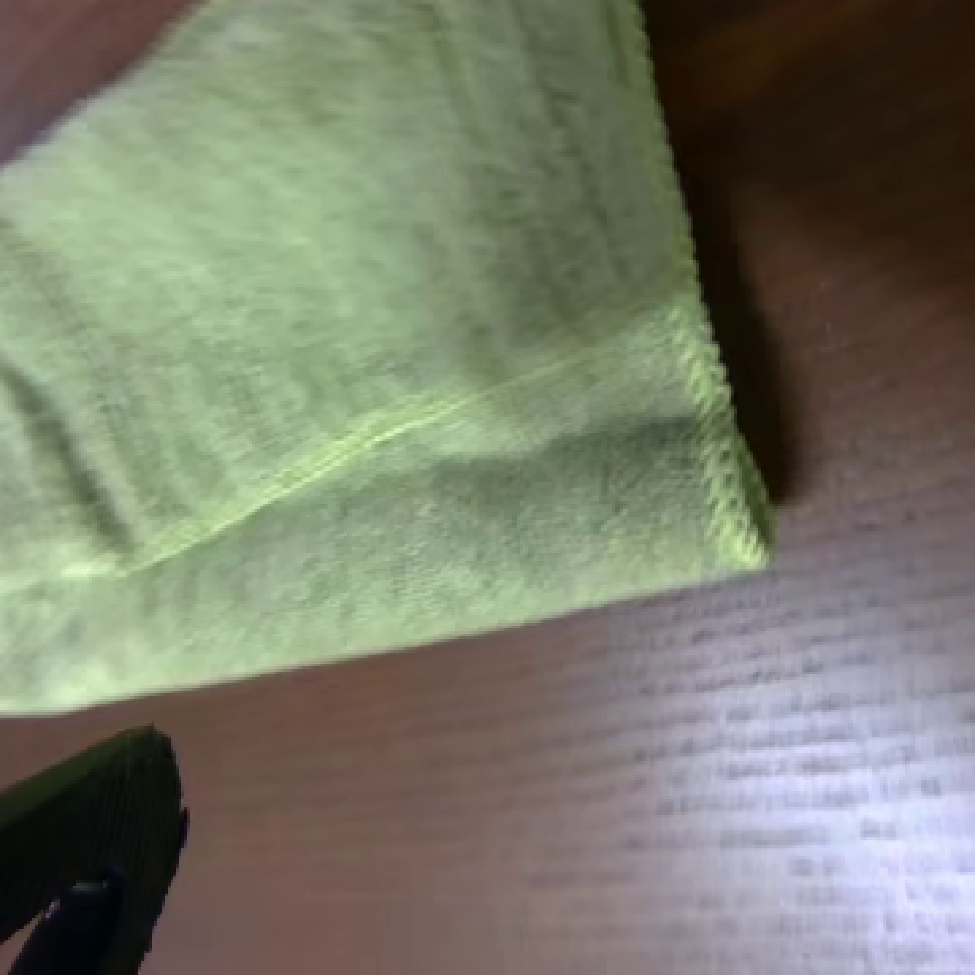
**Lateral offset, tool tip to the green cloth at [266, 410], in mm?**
Should be 58 mm to the left.

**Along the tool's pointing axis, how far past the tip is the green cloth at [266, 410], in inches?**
It's 2.8 in.

